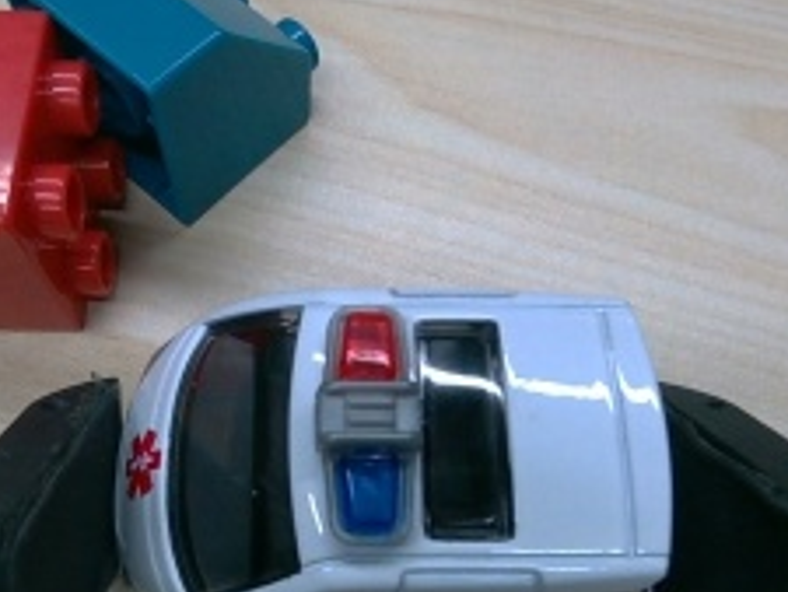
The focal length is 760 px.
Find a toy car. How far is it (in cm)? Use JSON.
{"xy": [394, 460], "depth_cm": 5.9}
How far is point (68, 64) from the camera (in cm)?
9.7
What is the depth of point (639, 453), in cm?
6.3
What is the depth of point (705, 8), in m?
0.138
